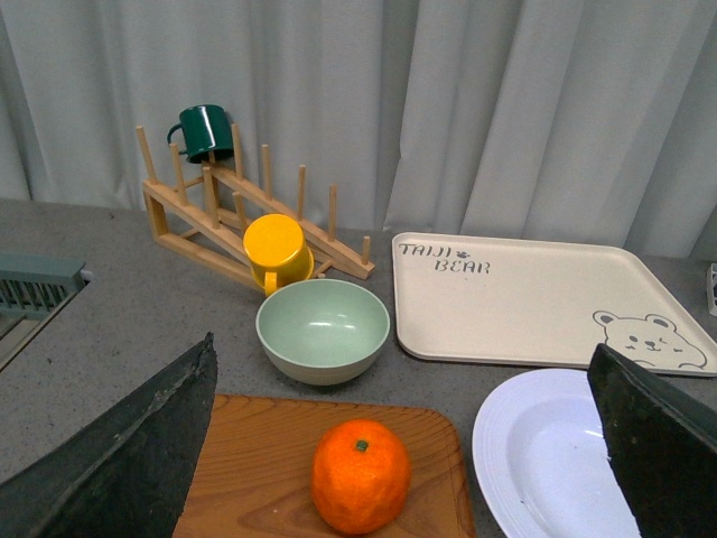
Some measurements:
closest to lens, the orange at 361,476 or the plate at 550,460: the orange
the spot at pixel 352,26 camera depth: 57.7 centimeters
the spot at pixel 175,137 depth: 68.3 centimeters
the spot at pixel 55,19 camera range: 60.4 centimeters
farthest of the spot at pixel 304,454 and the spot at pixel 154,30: the spot at pixel 154,30
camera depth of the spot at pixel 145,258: 64.4 centimeters
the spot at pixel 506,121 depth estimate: 62.3 centimeters
